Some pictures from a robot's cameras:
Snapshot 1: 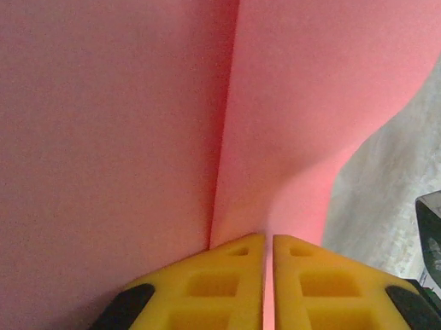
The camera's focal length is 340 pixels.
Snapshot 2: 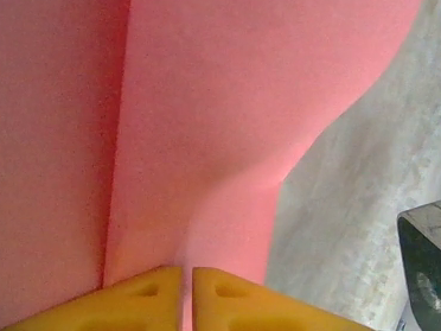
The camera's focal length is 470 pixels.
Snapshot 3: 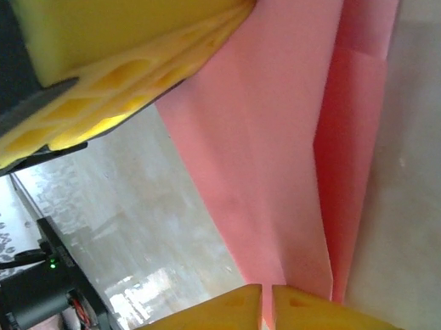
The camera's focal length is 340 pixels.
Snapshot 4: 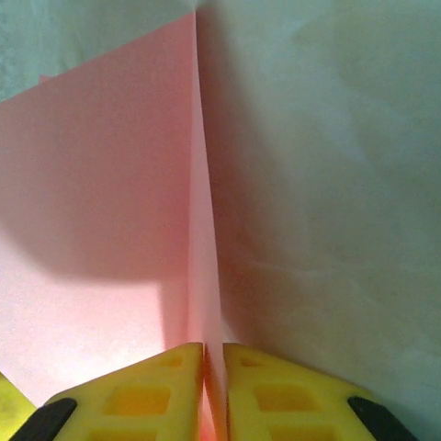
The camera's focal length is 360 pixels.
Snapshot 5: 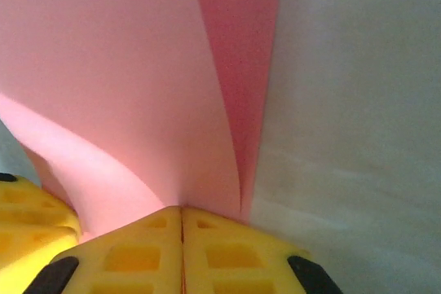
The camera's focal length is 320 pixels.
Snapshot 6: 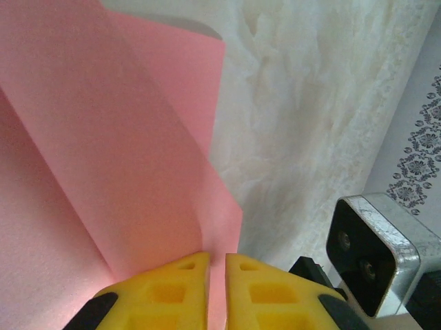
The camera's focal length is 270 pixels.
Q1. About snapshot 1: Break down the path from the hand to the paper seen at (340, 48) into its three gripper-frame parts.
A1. To get to the paper seen at (340, 48): 2.1 cm to the right, 4.9 cm up and 3.2 cm forward.

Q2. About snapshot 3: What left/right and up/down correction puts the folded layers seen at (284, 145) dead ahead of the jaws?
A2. Adjust 0.3 cm to the right and 4.6 cm up.

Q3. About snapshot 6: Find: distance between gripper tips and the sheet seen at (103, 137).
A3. About 5.7 cm.

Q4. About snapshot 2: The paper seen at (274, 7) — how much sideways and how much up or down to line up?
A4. About 1.8 cm to the right and 5.0 cm up.

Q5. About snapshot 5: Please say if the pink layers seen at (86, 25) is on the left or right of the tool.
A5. Easy: left.

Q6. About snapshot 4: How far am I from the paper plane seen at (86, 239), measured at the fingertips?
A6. That's about 5.2 cm.

